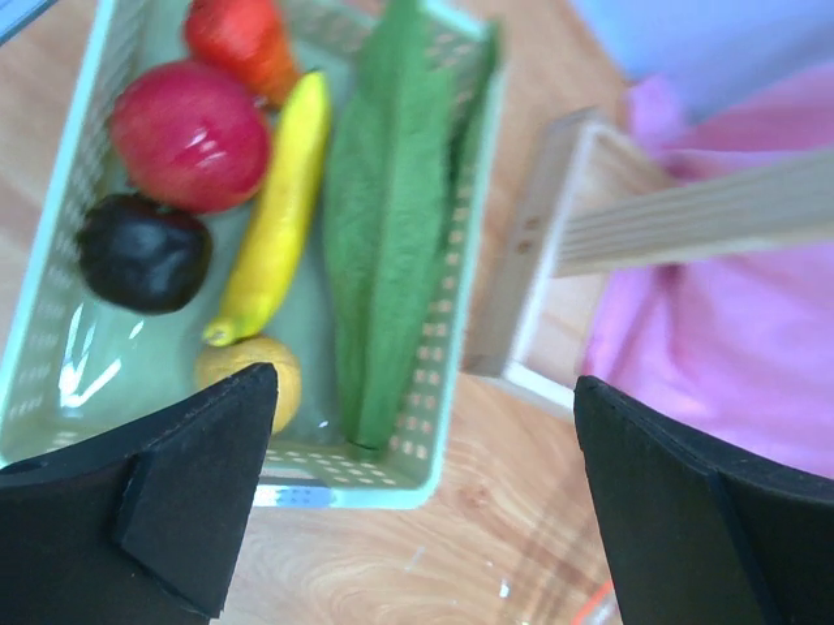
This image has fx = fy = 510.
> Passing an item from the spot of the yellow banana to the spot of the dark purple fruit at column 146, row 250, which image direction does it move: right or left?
left
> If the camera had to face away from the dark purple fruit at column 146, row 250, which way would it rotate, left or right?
right
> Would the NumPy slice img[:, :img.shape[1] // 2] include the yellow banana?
yes
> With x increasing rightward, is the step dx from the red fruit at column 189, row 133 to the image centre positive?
yes
